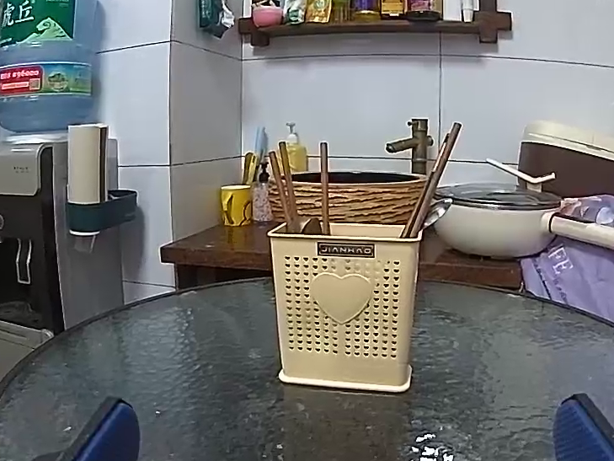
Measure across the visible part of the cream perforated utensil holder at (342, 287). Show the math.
Real size ≈ 13.2 cm
Opposite edges: (276, 299), (412, 310)
Apparent size = sqrt((412 - 276)^2 + (310 - 299)^2) = 136 px
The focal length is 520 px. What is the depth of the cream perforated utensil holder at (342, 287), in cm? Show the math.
Distance = focal length * real size / apparent size = 520 * 13.2 / 136 = 50.5 cm
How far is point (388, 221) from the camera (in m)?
1.094
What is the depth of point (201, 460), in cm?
37.8
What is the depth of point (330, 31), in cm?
136.3
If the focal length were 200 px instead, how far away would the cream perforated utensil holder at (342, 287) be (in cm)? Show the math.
Distance = focal length * real size / apparent size = 200 * 13.2 / 136 = 19.4 cm
